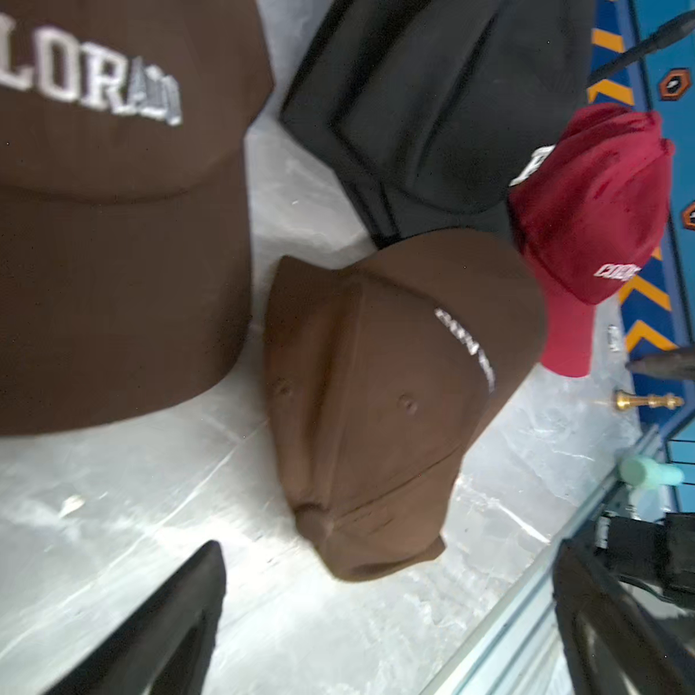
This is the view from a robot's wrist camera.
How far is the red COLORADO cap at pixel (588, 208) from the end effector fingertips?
approx. 34.1 cm
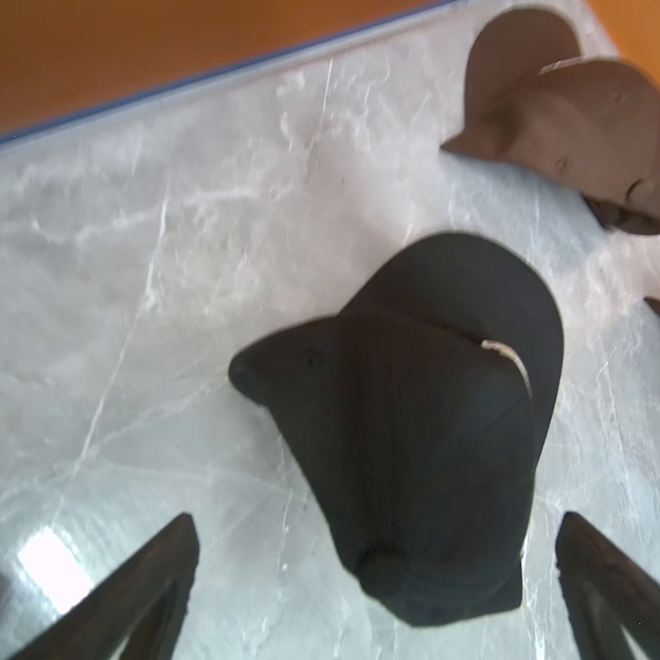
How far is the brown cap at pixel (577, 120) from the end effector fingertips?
approx. 25.5 cm
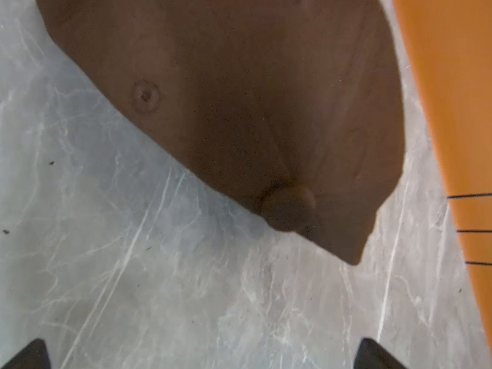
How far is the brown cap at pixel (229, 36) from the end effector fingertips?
approx. 8.9 cm
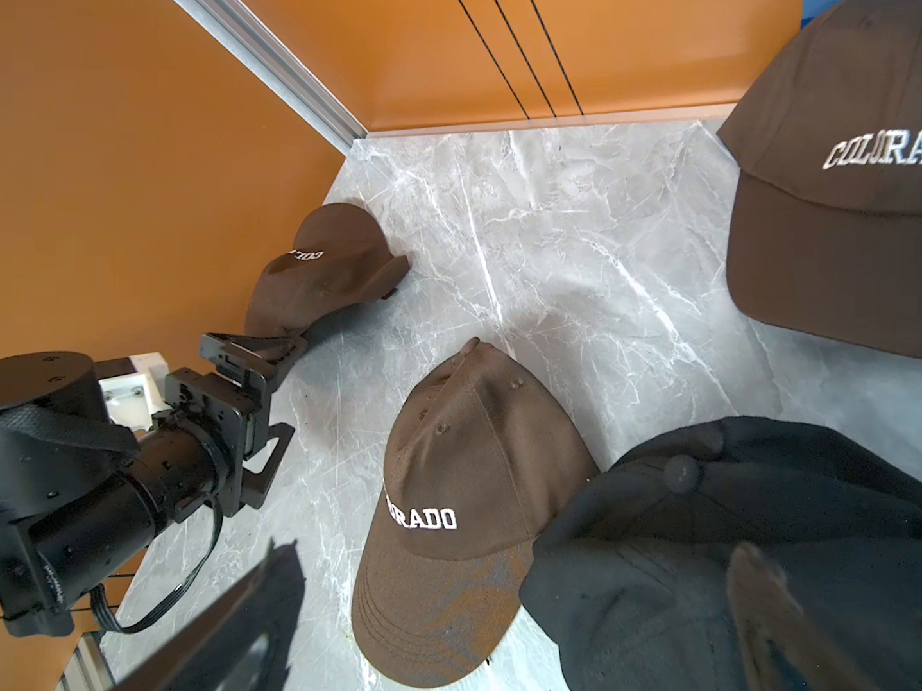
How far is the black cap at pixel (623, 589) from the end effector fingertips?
approx. 8.3 cm
